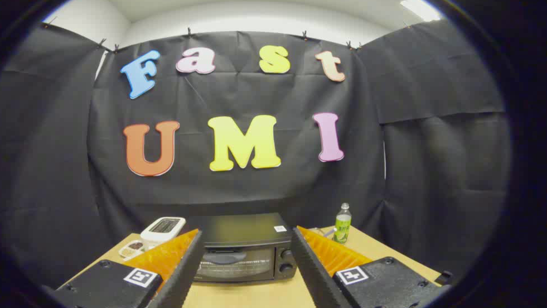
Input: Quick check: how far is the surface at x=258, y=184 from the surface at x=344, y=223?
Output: 44.1 cm
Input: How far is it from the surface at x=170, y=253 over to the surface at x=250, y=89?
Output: 94.9 cm
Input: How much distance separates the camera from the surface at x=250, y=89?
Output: 90.5 cm
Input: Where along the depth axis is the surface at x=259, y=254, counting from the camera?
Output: 37.6 cm
